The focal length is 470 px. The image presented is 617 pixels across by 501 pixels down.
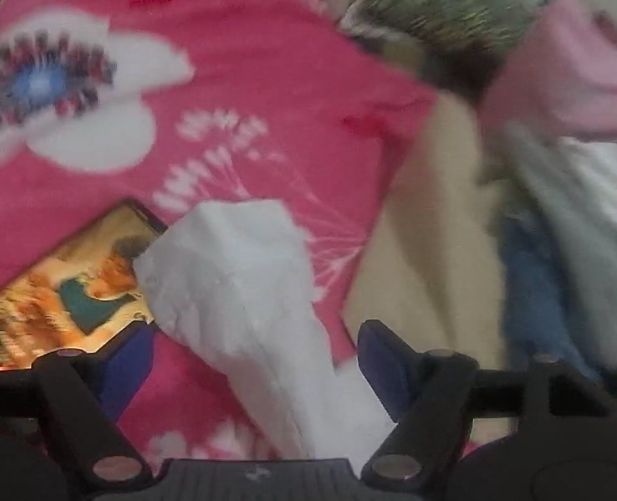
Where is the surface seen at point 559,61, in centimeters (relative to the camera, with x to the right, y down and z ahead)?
(25.8, -18.2, 40.8)

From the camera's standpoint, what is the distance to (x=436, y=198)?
35.9cm

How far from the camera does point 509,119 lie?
1.537 feet

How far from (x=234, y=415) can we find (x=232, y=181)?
16.9cm

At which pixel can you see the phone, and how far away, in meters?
[57,290], 0.229 meters

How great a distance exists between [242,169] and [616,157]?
312 millimetres

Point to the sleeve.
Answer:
[249,290]

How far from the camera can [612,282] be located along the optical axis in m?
0.29

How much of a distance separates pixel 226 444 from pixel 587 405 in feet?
0.66

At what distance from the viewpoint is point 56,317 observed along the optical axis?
8.70 inches

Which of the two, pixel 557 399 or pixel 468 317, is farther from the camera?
pixel 468 317

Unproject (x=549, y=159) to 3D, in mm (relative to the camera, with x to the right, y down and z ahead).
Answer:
(209, -74, 371)

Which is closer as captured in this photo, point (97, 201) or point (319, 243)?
point (97, 201)

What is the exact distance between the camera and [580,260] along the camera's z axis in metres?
0.31

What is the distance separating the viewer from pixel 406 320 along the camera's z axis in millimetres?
329

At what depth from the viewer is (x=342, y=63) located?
51.1 cm

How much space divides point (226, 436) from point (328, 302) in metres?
0.12

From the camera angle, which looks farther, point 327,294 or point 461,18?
point 461,18

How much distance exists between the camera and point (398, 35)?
0.53 m
